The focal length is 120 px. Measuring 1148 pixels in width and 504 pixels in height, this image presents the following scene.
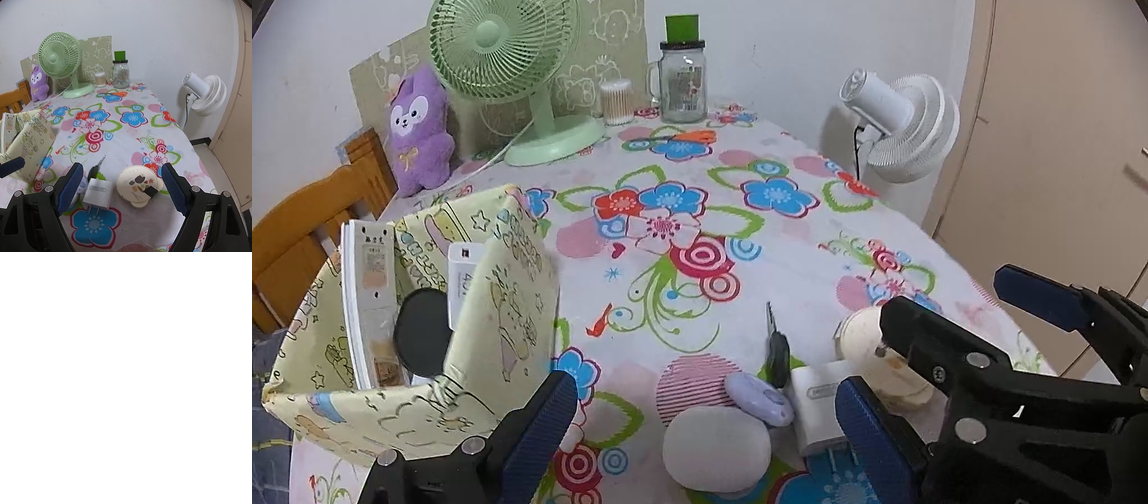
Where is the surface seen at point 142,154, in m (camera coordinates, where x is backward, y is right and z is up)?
(-0.246, 0.035, -0.061)

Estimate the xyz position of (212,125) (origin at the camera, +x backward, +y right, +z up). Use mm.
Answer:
(-1020, 917, 17)

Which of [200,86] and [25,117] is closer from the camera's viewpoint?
[25,117]

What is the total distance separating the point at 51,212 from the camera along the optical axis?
1.76 inches

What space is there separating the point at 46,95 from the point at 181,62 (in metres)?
0.846

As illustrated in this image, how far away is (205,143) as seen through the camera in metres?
1.209

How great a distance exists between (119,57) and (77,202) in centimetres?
54.9

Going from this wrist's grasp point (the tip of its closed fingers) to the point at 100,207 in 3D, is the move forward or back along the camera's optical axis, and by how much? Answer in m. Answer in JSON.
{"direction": "forward", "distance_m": 0.025}

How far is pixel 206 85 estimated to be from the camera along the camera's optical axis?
55.5 centimetres

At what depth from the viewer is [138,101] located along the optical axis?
0.447 m

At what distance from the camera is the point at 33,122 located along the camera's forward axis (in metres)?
0.206

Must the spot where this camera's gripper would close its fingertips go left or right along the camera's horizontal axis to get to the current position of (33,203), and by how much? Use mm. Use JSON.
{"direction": "left", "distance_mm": 60}

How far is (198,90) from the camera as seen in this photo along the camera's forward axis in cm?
57.3

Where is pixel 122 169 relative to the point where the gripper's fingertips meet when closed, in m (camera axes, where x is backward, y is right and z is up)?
(-0.094, -0.002, -0.040)

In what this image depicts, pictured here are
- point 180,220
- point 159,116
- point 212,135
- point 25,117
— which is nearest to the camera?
point 180,220

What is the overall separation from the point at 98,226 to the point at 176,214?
12.7 centimetres

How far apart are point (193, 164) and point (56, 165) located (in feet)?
0.988

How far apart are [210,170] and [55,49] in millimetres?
1492

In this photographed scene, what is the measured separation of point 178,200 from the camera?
0.224 ft

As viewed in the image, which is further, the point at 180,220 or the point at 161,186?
the point at 161,186

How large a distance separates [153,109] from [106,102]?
0.181 meters

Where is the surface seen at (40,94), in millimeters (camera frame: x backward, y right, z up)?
(-520, -473, 185)

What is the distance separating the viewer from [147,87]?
1.898ft

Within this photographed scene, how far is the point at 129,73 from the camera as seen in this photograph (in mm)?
662

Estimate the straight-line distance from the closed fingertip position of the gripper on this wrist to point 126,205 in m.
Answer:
0.091

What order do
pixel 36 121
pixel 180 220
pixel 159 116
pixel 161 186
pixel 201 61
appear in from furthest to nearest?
pixel 201 61 > pixel 159 116 > pixel 36 121 > pixel 161 186 > pixel 180 220
